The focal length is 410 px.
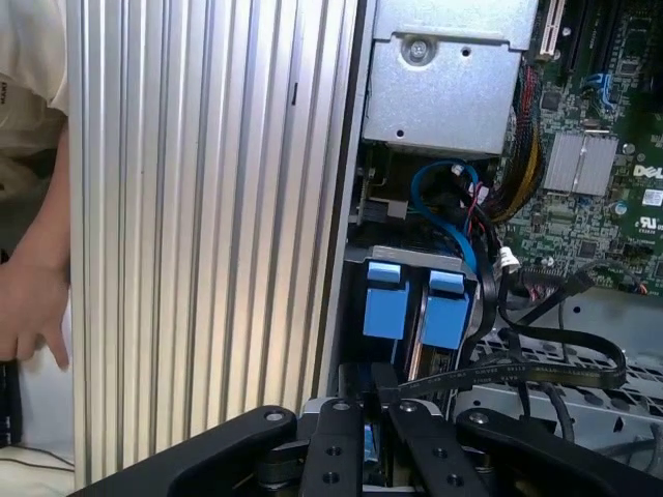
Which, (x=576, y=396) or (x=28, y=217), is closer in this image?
(x=576, y=396)

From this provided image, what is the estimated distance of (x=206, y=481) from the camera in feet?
0.292

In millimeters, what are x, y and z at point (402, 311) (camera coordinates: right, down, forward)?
(36, 30, 209)

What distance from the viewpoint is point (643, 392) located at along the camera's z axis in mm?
288

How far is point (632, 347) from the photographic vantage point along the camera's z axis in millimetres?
338

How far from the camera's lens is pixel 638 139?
294mm

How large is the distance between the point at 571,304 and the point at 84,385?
0.487 metres

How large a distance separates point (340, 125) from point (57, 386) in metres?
0.544

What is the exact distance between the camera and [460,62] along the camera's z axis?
17.4 cm

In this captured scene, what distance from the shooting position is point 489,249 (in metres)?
0.258

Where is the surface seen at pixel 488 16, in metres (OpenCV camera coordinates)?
(0.065, -0.098, 0.168)

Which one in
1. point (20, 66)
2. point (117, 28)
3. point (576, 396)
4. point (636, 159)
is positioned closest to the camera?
point (576, 396)

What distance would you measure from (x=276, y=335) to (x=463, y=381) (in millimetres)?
240

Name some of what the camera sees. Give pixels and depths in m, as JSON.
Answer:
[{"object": "disk", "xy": [383, 305], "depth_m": 0.210}, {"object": "ribbed table", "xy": [208, 208], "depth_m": 0.377}]

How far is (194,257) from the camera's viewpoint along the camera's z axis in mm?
392

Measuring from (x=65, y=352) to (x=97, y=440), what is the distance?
0.164 meters

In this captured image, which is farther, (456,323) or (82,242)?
(82,242)

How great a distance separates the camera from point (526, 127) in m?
0.236
